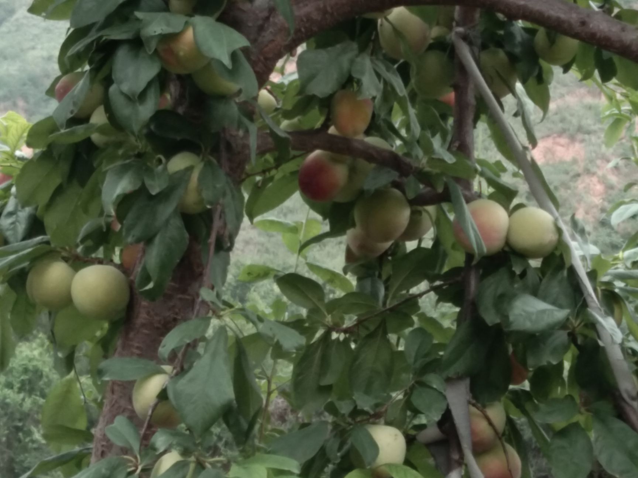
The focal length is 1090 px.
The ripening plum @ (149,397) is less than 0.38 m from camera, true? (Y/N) N
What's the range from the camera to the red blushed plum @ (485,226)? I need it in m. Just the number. 1.098
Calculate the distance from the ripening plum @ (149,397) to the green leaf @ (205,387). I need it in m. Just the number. 0.100
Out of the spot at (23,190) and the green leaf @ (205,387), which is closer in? green leaf @ (205,387)
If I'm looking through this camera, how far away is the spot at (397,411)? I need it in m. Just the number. 1.042
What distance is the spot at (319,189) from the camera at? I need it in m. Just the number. 1.163
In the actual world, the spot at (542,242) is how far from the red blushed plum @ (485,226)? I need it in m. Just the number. 0.059
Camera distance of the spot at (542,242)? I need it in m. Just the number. 1.078
